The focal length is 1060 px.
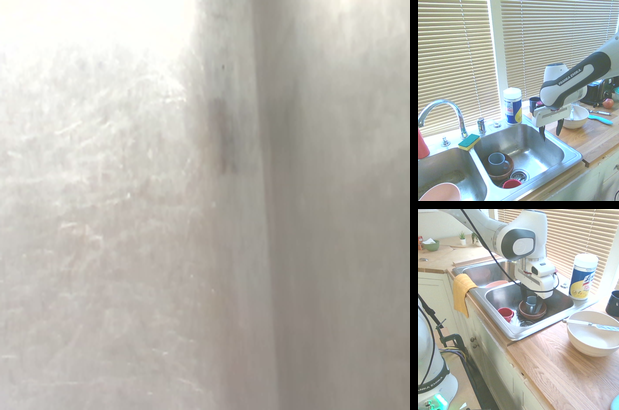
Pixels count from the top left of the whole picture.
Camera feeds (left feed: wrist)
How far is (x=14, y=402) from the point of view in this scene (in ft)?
1.309

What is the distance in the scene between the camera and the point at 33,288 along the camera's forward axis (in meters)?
0.400

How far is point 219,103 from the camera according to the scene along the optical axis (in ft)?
1.336

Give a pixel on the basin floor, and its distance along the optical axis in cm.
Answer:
(107, 167), 40.5 cm

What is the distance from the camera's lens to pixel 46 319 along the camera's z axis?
15.79 inches

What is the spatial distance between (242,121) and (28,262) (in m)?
0.097

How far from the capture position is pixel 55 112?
0.402 m

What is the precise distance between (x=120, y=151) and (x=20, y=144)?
0.126 feet

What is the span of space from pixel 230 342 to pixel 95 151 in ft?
0.290

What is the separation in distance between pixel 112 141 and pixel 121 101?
0.052ft

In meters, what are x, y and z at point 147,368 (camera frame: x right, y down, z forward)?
(-0.022, 0.062, 0.406)

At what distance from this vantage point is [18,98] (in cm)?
40.0

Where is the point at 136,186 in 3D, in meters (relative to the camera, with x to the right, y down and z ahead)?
(-0.026, -0.007, 0.406)

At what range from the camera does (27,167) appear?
0.400 meters

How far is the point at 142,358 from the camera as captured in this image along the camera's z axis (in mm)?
406
